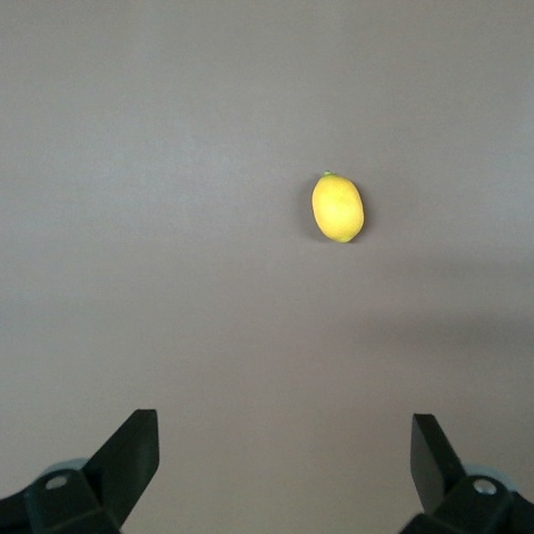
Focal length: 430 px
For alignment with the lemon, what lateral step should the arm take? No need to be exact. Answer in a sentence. Lining my fingers up with the lemon takes a sideways move of 4 centimetres to the right.
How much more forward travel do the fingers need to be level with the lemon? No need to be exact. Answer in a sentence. The fingertips would draw level with the lemon after a forward move of 38 centimetres.
